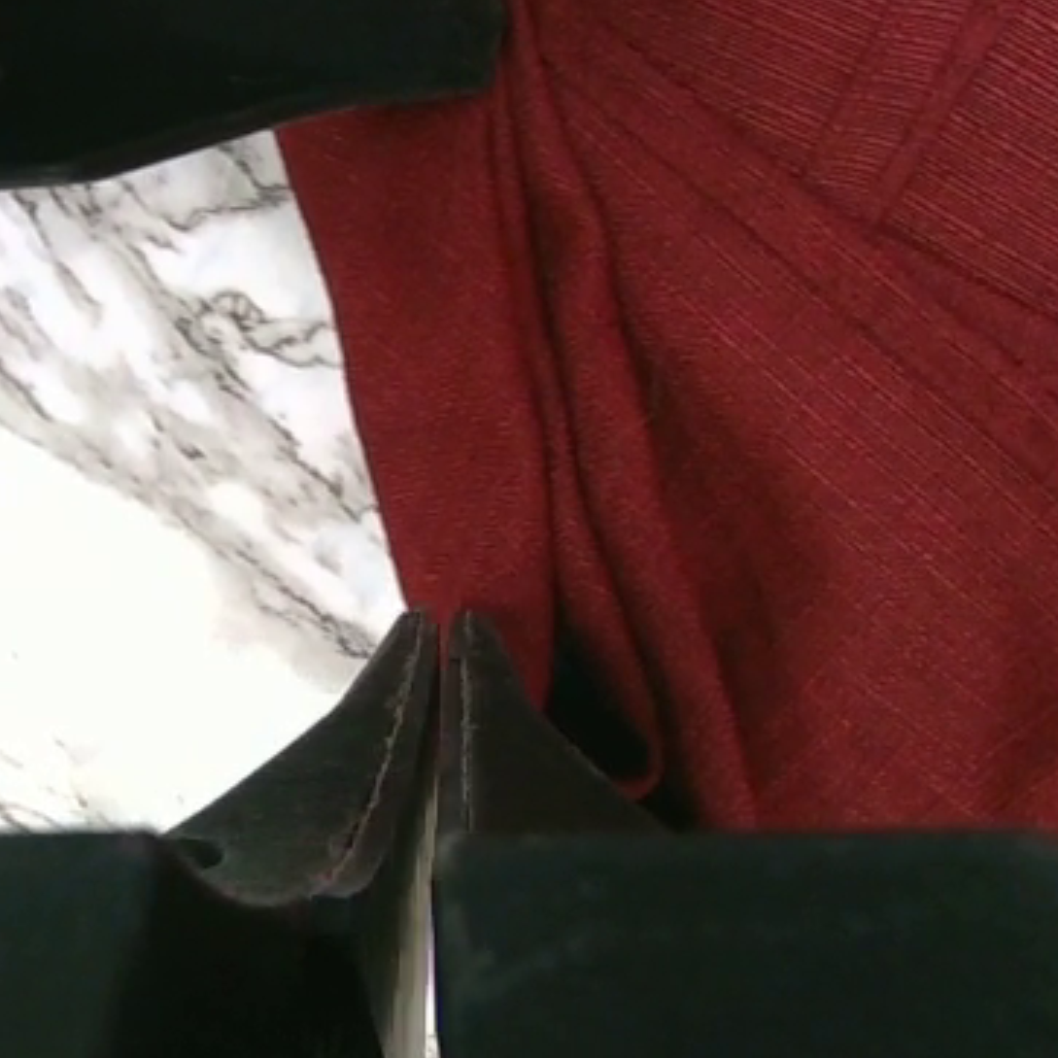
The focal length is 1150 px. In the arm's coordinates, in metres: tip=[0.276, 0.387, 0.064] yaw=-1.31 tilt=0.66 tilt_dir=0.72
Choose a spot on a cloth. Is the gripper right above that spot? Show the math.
Cloth: pixel (881, 351)
Going straight down, the gripper lands at: (507, 572)
Error right in the picture ≈ 0.051 m
Error up in the picture ≈ 0.034 m
Picture right, in the arm's axes = (cos(yaw), sin(yaw)) = (cos(-1.31), sin(-1.31)) = (0.258, -0.966)
Picture up, in the arm's axes = (-sin(yaw), cos(yaw)) = (0.966, 0.258)
Move = error right * picture right + error up * picture up = 0.051 * (0.258, -0.966) + 0.034 * (0.966, 0.258) = (0.046, -0.040) m
Target = tip + move = (0.276, 0.387) + (0.046, -0.040) = (0.322, 0.347) m
Distance to move = sqrt(0.046^2 + (-0.040)^2) = 0.061 m
Lined up (within 0.02 m)? 0.061 >= 0.02, so no
